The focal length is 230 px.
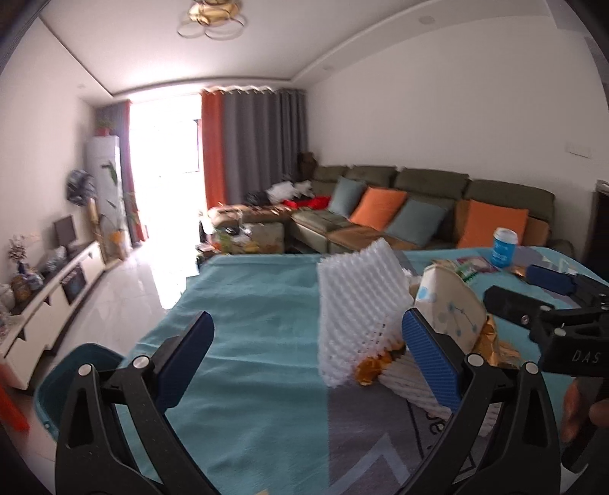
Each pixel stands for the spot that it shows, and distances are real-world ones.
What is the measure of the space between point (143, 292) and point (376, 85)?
10.889 ft

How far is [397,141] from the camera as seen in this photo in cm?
220.0

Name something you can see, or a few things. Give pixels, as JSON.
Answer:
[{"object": "teal plastic bin", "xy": [76, 365]}]

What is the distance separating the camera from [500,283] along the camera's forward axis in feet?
1.188

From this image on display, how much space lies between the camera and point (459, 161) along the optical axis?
63.85 inches

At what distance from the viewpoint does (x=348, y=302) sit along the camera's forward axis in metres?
0.176

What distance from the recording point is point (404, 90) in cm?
190.6

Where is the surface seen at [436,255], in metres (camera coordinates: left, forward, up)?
(-0.306, 0.495, -0.025)

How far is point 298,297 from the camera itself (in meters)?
0.339

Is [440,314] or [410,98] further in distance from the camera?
[410,98]

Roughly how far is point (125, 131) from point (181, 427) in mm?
3946

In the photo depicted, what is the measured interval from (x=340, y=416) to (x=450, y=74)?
2.435 m

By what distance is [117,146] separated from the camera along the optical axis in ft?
7.655

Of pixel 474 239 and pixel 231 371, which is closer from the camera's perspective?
pixel 231 371

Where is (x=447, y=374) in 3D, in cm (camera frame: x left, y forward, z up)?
(-5.0, 6.3, -4.6)

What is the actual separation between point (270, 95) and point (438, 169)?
3.049 metres

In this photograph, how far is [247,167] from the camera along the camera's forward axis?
3.636 m
